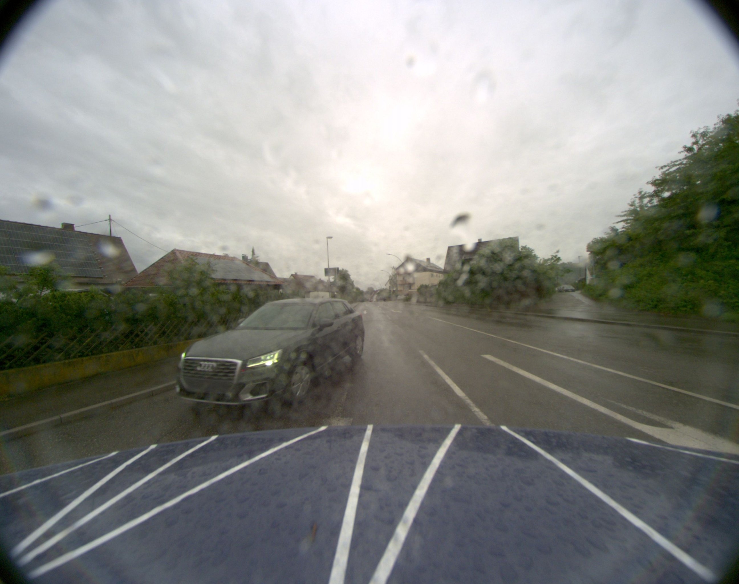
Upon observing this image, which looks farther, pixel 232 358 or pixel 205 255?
pixel 205 255

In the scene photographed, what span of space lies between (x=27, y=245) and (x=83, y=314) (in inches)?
968

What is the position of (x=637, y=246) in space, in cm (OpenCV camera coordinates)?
(1860, -337, 1808)

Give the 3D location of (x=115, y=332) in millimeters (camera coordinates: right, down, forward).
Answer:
(-5764, 838, 5865)

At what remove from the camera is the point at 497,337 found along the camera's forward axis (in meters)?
9.19

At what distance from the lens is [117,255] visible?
24340 mm

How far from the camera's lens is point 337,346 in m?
5.03

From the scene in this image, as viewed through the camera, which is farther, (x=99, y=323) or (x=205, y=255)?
(x=205, y=255)

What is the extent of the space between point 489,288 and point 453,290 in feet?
19.4

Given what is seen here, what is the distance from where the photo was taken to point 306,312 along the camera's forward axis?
4821 mm

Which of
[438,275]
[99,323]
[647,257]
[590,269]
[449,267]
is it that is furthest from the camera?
[438,275]

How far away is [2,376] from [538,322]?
16.3m

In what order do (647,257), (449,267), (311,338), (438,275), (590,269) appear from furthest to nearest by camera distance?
(438,275) > (449,267) > (590,269) > (647,257) > (311,338)

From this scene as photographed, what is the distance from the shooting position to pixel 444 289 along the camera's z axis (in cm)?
3041

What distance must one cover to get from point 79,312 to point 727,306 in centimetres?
1933

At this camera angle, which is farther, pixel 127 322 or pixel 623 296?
pixel 623 296

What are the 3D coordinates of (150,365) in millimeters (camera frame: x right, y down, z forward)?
(-5302, 1692, 6250)

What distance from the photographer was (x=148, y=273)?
17.5m

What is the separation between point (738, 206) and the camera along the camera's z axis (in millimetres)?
9991

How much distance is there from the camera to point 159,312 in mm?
6586

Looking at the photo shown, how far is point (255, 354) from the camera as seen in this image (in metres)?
3.55

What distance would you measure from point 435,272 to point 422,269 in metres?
5.15

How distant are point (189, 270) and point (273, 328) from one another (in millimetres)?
8262
